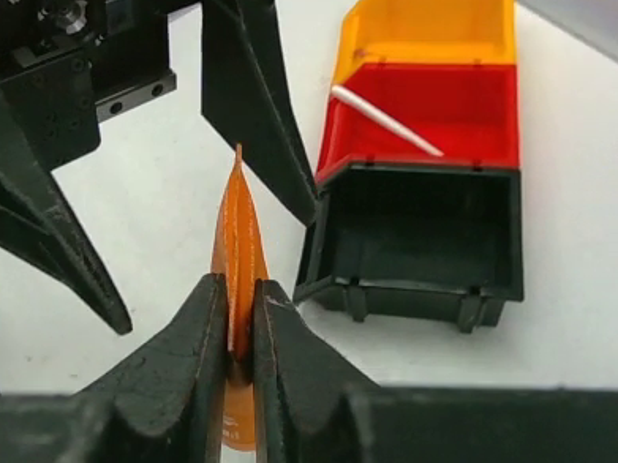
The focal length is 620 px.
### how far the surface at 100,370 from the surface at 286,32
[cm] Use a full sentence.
The straight-line distance between the surface at 100,370 and the surface at 286,32 is 46 cm.

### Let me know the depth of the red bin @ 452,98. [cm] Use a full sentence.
Looking through the camera, the red bin @ 452,98 is about 62 cm away.

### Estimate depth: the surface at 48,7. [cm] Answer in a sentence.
The distance between the camera and the surface at 48,7 comes out to 20 cm.

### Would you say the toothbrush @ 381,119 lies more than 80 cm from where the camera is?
No

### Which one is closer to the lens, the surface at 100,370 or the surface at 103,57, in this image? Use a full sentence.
Weighing the surface at 100,370 against the surface at 103,57 for camera distance, the nearer is the surface at 103,57.

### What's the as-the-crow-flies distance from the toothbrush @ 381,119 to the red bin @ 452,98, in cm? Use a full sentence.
The real-world distance between the toothbrush @ 381,119 and the red bin @ 452,98 is approximately 7 cm.

